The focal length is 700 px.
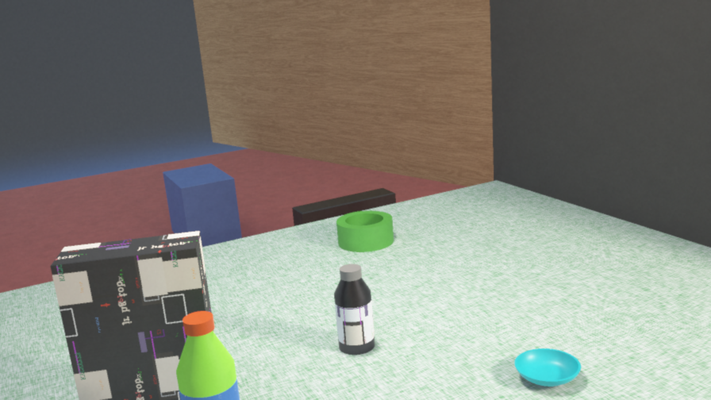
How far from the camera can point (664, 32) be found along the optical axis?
123.5 cm

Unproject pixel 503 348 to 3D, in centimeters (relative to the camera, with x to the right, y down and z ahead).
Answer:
(20.2, 20.2, 95.7)

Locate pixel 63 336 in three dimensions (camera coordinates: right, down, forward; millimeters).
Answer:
(-457, 213, 1099)

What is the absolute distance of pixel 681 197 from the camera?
50.09 inches

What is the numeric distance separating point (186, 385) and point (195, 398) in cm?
1.5

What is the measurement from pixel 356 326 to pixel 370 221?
0.49m

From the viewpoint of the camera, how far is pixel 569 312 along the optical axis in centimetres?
104.3

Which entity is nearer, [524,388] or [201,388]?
[201,388]

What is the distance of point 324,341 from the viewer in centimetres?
101.5

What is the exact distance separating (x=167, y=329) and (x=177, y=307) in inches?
1.18

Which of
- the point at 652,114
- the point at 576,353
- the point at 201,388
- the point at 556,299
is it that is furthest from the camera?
the point at 652,114

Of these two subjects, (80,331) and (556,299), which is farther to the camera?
(556,299)

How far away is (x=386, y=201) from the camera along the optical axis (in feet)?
8.22

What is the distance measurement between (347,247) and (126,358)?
60.6cm

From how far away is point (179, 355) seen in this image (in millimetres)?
824

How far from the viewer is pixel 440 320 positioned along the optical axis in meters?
1.05

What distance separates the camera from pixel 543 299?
3.579ft
